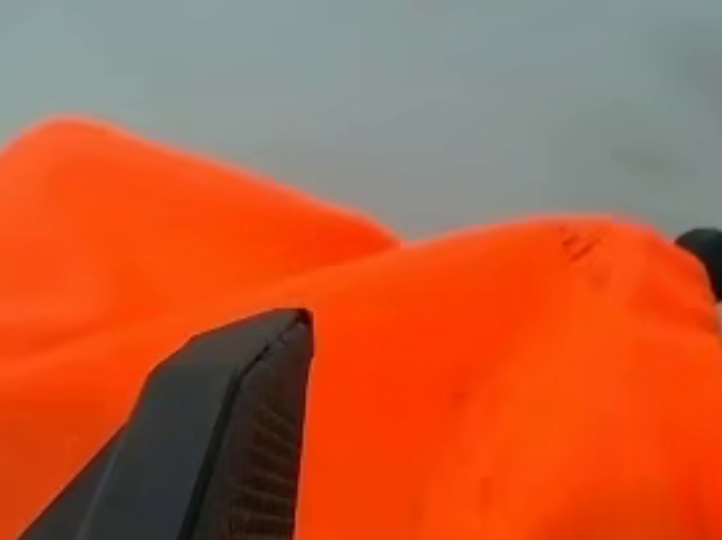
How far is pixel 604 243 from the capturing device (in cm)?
16.7

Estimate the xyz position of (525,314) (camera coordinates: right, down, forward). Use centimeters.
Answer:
(2.6, 0.7, 16.2)

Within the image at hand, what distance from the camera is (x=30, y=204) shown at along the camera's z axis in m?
0.21

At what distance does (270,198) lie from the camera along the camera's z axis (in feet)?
0.72

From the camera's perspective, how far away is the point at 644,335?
0.15m

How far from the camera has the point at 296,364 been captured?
9.5 centimetres

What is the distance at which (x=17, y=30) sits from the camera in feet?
0.98

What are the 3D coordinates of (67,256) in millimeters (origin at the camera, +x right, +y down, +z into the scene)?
(-56, -3, 203)

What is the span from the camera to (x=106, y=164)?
0.717 ft

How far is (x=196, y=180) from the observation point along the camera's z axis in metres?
0.22

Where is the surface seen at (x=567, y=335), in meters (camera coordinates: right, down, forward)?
(0.032, 0.010, 0.157)

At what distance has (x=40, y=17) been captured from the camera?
1.000ft
